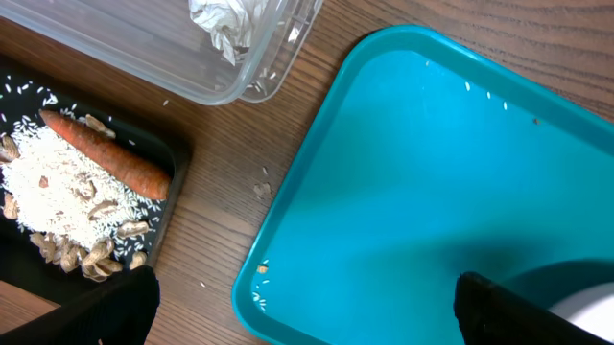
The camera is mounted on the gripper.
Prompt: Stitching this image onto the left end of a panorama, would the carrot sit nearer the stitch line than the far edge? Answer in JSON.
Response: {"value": "no"}

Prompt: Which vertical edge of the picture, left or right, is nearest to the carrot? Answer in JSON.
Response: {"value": "left"}

